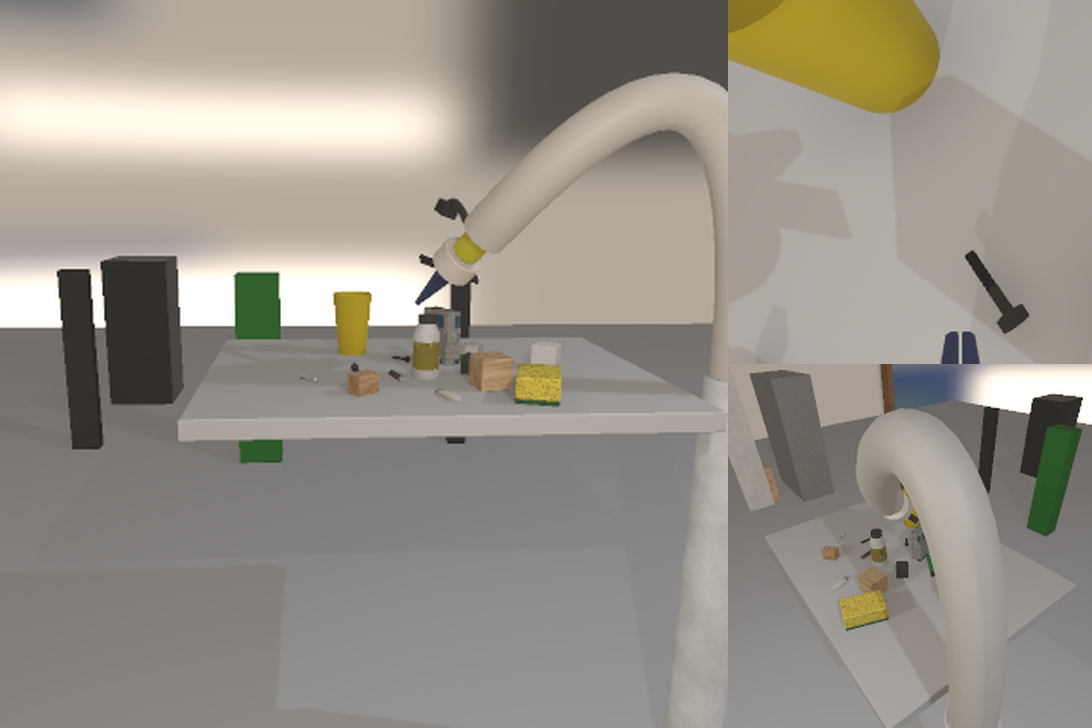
the bolt @ <999, 296> depth value:
24.9 centimetres
distance the surface at <826, 238> to the bolt @ <999, 296>:
8.6 centimetres
the surface at <978, 14> depth from viewpoint:
28.3 centimetres
